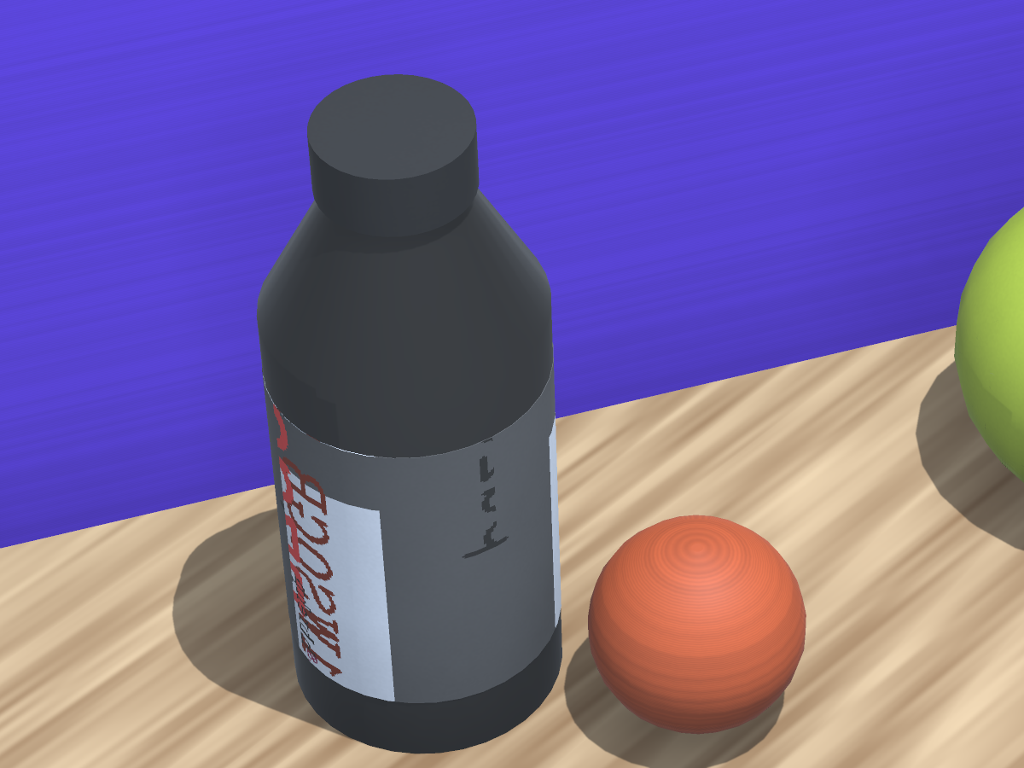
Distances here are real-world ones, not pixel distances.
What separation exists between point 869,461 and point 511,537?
11.8cm

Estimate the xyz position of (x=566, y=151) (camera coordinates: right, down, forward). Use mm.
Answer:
(11, -47, 695)

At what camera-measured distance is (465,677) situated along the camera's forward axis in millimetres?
661

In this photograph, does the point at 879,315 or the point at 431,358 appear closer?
the point at 431,358

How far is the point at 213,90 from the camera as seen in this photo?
25.93 inches

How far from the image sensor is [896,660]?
689 millimetres

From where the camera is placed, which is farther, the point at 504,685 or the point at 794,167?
the point at 794,167

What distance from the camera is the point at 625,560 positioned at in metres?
0.66

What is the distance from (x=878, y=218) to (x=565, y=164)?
0.08 m

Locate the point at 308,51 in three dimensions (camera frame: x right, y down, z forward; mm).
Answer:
(-39, -64, 659)

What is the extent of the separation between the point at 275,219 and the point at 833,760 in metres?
0.15

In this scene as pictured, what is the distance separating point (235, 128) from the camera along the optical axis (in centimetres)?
66.6

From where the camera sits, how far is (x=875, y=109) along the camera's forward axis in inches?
28.08

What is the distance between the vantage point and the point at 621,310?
729 millimetres

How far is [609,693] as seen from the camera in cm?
68.5

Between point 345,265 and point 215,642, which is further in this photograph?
point 215,642

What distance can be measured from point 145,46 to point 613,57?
0.318 feet
